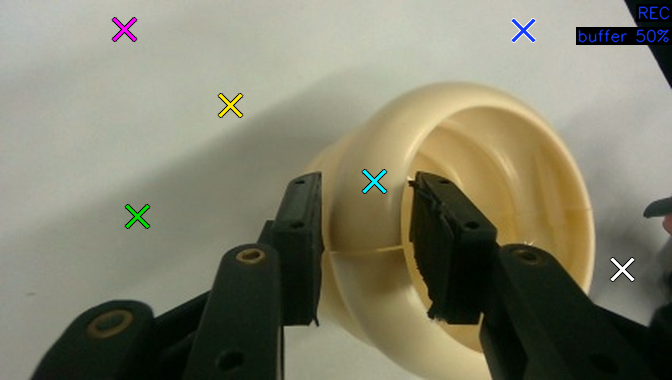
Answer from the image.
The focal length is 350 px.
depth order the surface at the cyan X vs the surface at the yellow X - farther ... the surface at the yellow X
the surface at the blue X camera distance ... 27.1cm
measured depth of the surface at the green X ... 16.0cm
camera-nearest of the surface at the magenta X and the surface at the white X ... the surface at the magenta X
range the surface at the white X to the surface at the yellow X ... 32.5cm
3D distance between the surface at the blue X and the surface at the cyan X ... 26.0cm
